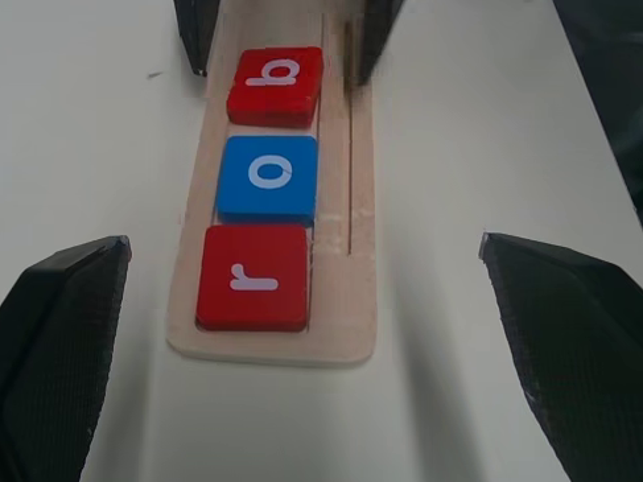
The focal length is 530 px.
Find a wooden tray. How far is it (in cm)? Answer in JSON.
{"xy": [267, 12], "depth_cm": 20.1}
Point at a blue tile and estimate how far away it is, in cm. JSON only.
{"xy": [270, 173], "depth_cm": 15.2}
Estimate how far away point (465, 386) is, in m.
0.13
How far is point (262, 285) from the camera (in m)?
0.13
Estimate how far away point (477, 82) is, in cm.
17.9
